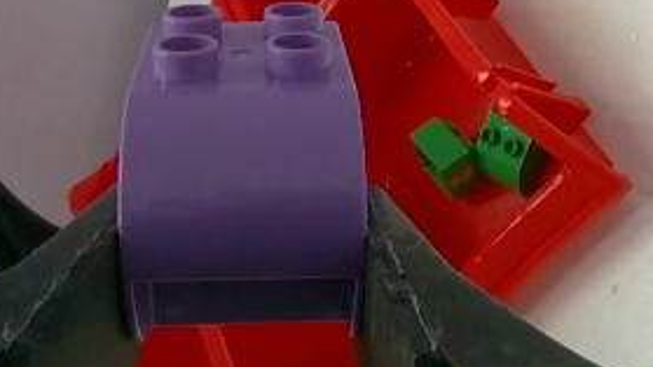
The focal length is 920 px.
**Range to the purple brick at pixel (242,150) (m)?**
Roughly 0.124 m

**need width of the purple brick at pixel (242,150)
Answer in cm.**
Roughly 3.2 cm

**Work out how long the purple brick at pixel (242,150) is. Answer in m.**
Roughly 0.047 m

